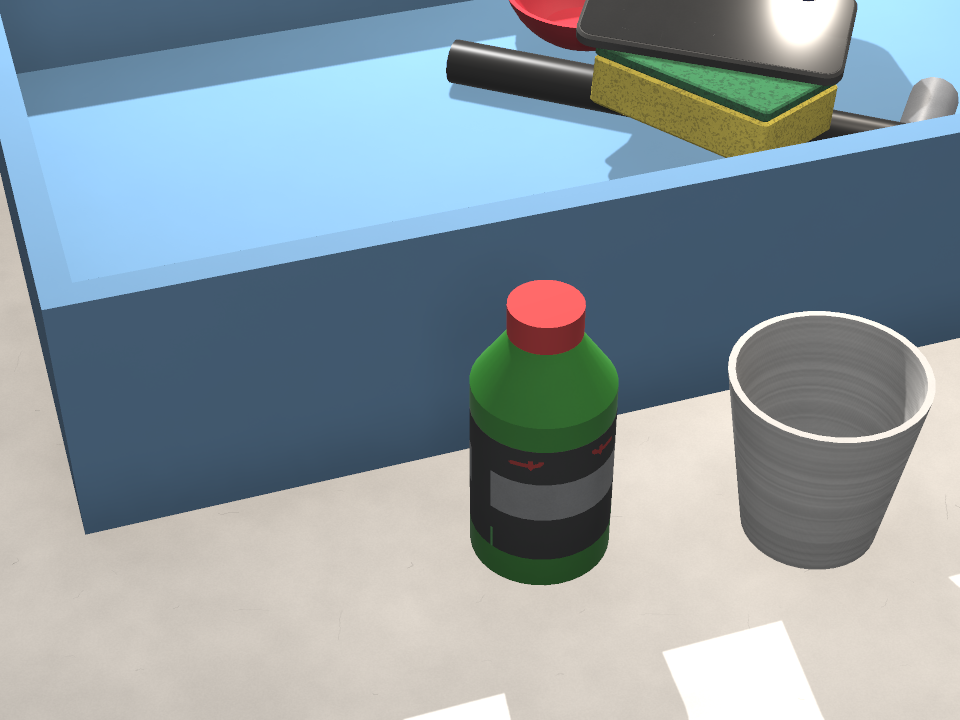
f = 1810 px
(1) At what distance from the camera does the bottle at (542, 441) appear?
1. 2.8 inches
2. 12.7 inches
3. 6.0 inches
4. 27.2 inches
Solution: 4
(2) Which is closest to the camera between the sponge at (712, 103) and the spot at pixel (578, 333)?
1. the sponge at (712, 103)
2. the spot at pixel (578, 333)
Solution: 2
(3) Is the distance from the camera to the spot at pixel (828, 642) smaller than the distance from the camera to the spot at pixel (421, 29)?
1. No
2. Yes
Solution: 2
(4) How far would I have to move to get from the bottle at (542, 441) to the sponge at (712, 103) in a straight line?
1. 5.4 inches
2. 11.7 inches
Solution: 2
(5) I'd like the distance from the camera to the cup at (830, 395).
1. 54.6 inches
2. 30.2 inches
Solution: 2
